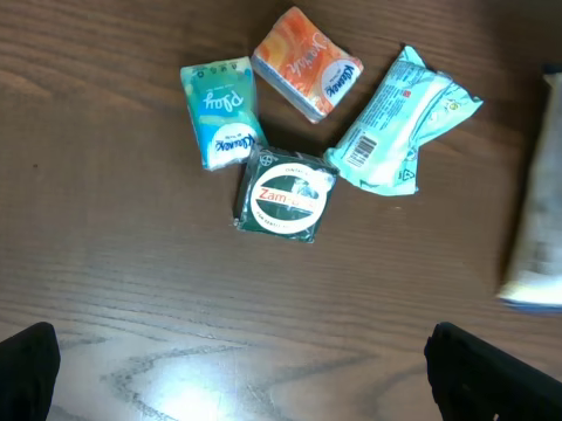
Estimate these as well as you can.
Prompt: Dragging a cursor across the photo from the left edge to the right edge, which would it pass first, the orange pack or the teal packet @ column 420, row 104?
Response: the orange pack

Prompt: Trimming a strip off just one side edge, which side, right or left, would you crop to cut out the teal packet @ column 420, row 104 but keep the orange pack?
Response: right

